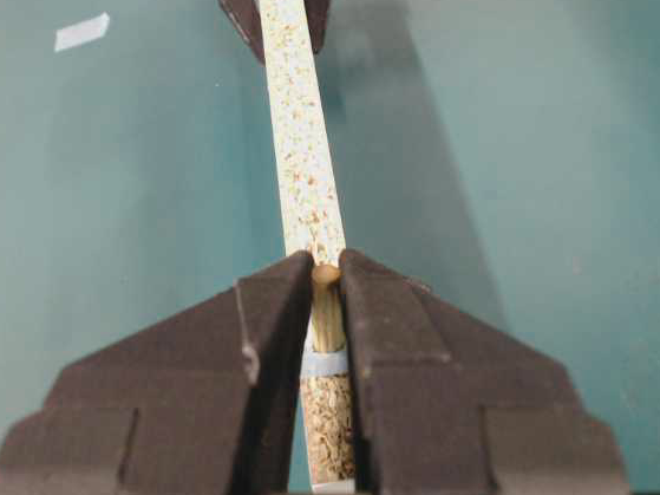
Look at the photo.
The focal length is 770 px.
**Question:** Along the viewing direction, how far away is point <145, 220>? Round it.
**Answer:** 12 in.

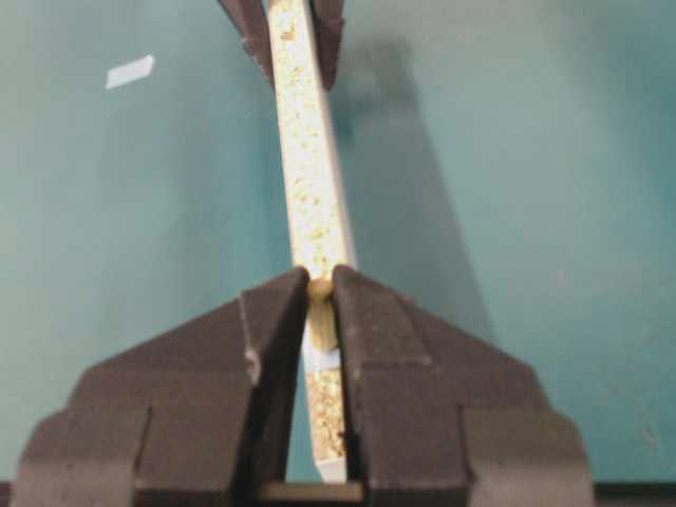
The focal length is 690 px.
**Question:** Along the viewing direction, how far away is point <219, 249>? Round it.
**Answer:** 12 in.

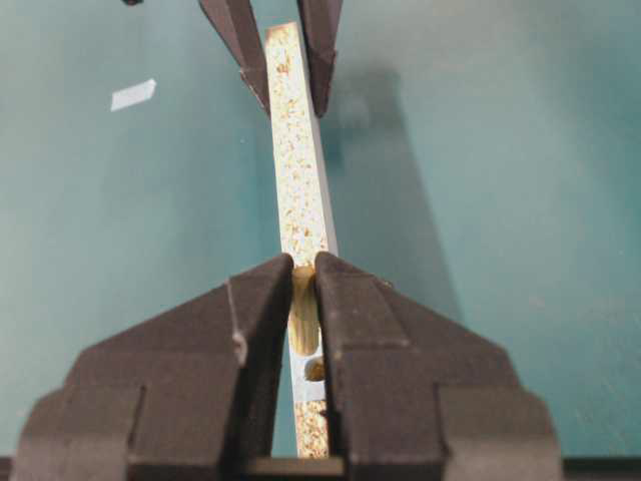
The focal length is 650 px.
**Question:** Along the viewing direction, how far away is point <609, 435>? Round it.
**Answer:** 8 in.

